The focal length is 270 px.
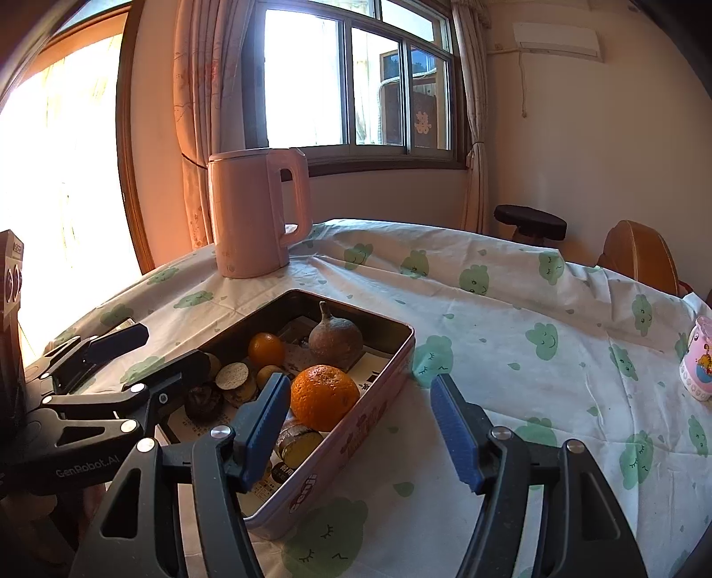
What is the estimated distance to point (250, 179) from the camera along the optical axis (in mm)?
366

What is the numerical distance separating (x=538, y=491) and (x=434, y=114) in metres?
2.373

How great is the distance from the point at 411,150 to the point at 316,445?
1929 millimetres

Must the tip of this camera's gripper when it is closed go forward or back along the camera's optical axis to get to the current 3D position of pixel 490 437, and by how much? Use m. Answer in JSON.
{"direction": "back", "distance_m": 0.056}

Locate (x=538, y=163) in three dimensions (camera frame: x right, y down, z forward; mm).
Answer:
(1537, -1225, 1727)

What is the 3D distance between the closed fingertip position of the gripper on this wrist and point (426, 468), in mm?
94

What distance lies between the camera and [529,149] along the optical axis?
1731 mm

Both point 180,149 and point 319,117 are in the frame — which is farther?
point 319,117

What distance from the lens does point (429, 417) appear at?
0.200m

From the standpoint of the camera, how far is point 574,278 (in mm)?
297

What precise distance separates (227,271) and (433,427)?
40.4 centimetres

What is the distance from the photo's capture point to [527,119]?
5.244 ft

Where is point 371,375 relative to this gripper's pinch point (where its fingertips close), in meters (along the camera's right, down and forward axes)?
(0.010, 0.025, 0.112)

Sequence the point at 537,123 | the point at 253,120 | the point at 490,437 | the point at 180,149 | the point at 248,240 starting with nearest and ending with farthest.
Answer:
the point at 490,437, the point at 248,240, the point at 180,149, the point at 253,120, the point at 537,123

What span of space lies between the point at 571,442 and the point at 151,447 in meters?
0.137

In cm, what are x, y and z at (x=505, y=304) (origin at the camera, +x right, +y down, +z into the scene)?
(19.5, -0.3, 32.7)

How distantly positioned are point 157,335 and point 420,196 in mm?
1803

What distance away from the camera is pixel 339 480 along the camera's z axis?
0.514 feet

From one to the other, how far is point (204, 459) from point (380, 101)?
6.204ft

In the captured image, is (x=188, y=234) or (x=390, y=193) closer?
(x=188, y=234)

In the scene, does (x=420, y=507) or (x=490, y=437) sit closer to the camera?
(x=490, y=437)

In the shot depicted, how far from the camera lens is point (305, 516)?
13.3 cm

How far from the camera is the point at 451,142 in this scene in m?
1.858

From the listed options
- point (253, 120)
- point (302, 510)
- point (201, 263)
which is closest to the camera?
point (302, 510)

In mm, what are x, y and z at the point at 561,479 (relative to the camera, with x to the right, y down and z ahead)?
(61, 52, 53)

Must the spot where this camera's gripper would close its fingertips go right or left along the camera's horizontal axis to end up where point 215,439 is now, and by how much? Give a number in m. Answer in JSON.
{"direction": "left", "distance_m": 0.046}

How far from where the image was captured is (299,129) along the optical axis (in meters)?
1.149
